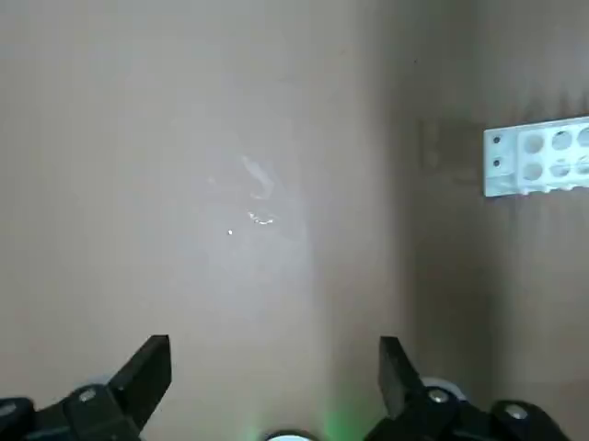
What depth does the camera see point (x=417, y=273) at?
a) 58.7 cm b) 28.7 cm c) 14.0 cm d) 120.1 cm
a
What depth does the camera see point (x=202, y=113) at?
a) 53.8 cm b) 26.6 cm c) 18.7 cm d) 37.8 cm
a
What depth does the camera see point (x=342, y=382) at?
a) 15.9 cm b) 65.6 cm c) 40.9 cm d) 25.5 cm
b
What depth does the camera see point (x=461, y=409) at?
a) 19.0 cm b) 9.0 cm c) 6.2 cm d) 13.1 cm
b
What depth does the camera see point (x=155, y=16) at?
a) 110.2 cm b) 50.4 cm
b
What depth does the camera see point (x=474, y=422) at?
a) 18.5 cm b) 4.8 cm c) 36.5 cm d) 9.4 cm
d
